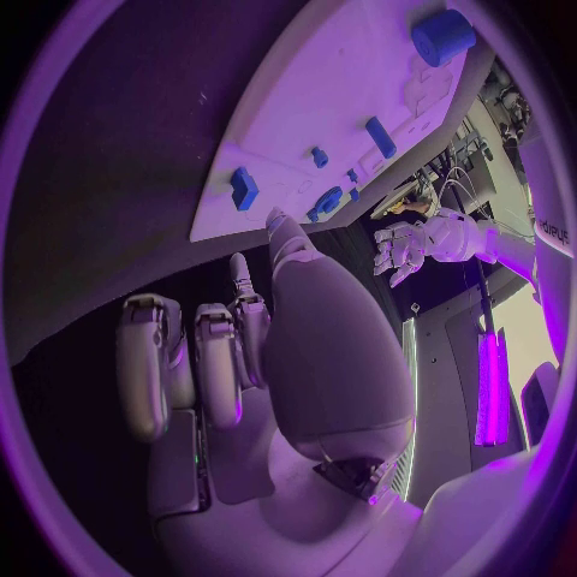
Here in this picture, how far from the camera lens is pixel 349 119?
0.355ft

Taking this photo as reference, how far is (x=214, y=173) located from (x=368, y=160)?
0.777ft

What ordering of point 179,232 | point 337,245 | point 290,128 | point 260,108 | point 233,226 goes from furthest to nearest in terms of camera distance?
point 337,245, point 233,226, point 179,232, point 290,128, point 260,108

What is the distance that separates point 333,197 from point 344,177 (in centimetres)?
3.7

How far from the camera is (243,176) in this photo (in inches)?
4.59

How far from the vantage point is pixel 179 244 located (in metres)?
0.162

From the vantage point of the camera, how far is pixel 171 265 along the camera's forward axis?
182 mm

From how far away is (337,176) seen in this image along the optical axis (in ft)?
0.763

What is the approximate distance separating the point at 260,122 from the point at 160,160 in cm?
6.8

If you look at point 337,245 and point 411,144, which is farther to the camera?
point 337,245

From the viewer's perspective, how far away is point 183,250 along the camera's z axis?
0.580 feet

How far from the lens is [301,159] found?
0.133m

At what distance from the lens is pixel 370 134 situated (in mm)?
121

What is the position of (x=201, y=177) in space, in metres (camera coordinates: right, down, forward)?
(-0.067, -0.072, 0.109)

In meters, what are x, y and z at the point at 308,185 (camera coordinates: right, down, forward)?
(0.034, -0.118, 0.213)

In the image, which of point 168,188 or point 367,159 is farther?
point 367,159

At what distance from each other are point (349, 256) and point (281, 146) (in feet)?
5.748

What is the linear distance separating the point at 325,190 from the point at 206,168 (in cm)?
21.1

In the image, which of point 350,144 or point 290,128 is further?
point 350,144

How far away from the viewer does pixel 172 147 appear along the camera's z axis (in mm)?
73

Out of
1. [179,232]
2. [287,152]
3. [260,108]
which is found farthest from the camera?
[179,232]

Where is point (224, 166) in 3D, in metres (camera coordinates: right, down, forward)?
(-0.048, -0.078, 0.109)

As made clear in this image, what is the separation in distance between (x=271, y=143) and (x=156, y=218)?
10.7 cm
